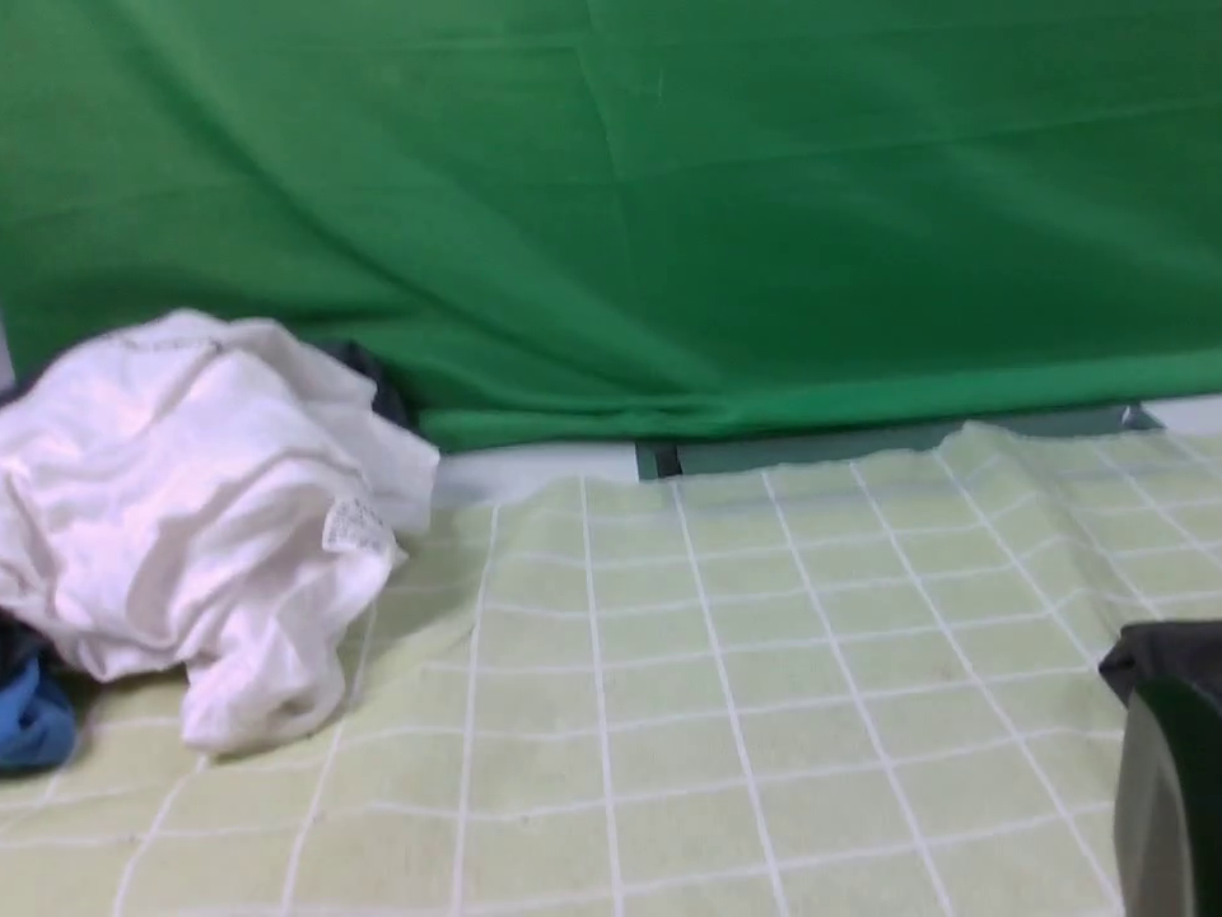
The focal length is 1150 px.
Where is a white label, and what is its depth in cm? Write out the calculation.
Pixel: (353, 530)
Endpoints: (324, 524), (387, 526)
Size in pixels = √((387 − 324)² + (526 − 524)²) = 63 px
Real size ≈ 2.4 cm
Distance = focal length × real size ÷ size in pixels = 1150 × 2.4 ÷ 63 = 43.8 cm
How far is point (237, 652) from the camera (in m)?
0.413
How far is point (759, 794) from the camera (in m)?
0.388
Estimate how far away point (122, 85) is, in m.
0.571
